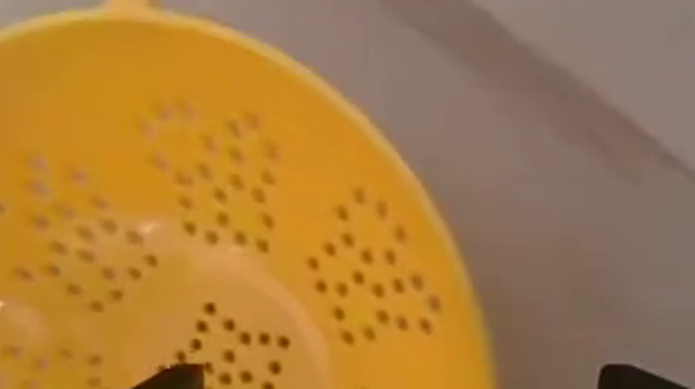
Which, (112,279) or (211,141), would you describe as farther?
(112,279)

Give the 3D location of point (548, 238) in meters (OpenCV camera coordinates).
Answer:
(0.048, 0.011, 0.176)

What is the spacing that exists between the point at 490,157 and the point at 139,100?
0.084m

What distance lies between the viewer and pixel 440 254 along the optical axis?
117mm

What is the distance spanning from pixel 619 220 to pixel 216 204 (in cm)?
9.6

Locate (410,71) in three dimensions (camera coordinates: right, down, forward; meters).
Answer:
(0.016, -0.031, 0.191)

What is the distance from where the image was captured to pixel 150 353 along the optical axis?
19.3cm

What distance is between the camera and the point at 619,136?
0.574 ft

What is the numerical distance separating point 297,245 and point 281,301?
0.018 meters

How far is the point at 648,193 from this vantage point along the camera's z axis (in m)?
0.171

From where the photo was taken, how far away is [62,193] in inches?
7.02

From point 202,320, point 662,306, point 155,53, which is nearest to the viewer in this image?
point 155,53

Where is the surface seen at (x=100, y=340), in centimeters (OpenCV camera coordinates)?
(-6.6, 3.9, 19.3)

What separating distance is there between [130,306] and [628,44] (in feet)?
0.462

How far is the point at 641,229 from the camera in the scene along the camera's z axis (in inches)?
6.72

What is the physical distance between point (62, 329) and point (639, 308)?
0.477ft

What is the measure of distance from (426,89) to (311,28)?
3.6 centimetres

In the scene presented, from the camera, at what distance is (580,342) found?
171mm

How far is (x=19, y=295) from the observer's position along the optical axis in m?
0.184

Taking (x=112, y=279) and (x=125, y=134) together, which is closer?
(x=125, y=134)

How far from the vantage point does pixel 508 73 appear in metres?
0.184

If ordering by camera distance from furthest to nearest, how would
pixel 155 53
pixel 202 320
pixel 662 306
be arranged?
pixel 202 320 > pixel 662 306 > pixel 155 53

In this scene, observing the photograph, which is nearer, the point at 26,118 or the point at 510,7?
the point at 26,118
